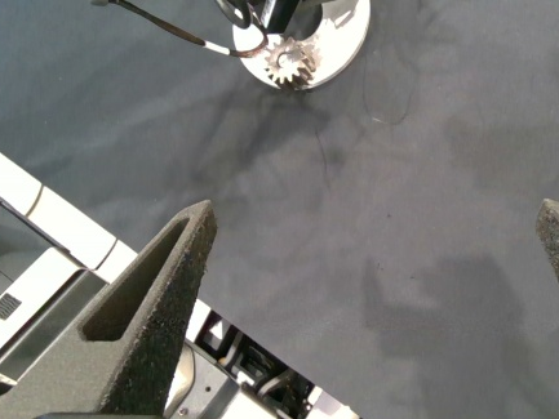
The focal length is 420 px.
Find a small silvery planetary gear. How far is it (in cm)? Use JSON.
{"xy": [289, 59], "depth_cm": 38.7}
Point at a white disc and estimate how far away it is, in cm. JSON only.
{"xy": [338, 36], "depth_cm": 39.0}
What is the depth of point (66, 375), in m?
0.070
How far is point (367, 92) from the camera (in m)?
0.384
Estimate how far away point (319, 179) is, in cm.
39.2
